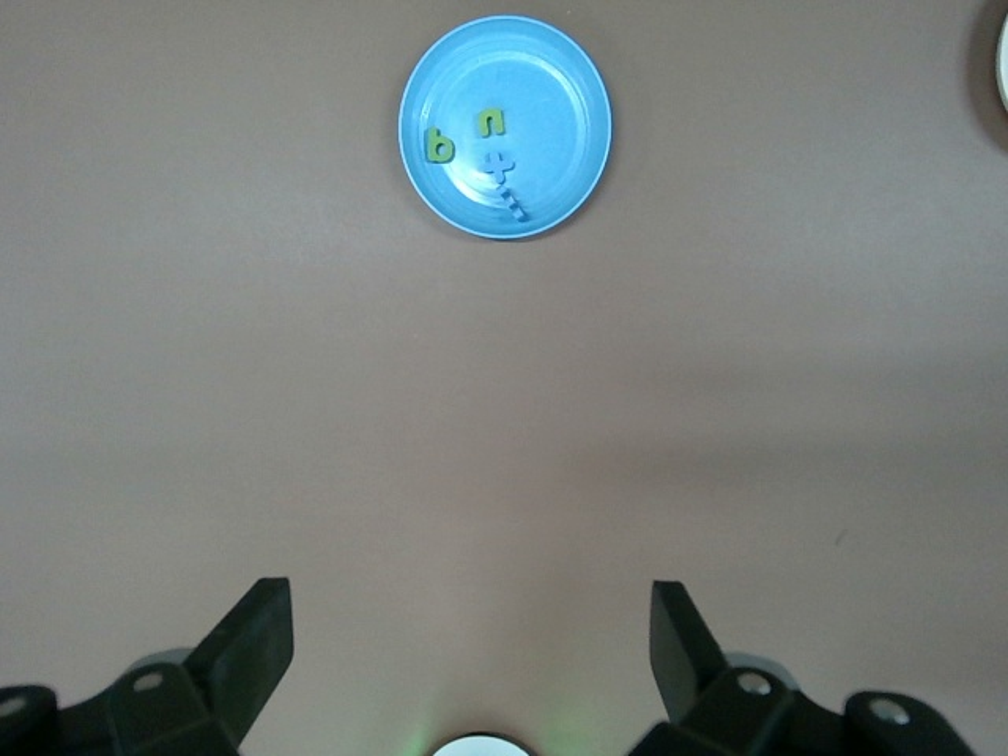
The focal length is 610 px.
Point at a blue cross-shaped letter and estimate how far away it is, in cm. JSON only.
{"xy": [495, 164], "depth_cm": 59.2}
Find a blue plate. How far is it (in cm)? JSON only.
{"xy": [506, 114], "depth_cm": 58.4}
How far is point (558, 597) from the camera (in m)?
0.670
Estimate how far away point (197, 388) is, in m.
0.643
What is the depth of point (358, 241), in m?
0.613
